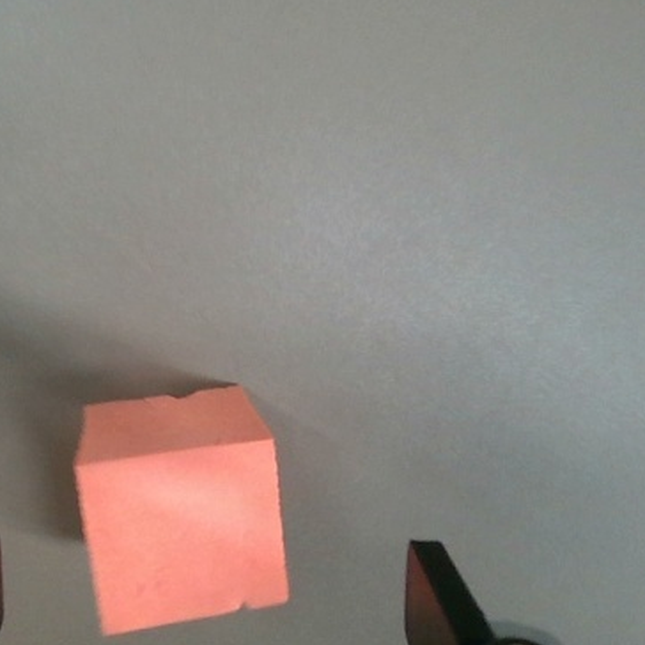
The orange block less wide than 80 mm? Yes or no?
Yes
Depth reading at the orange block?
Looks like 211 mm.
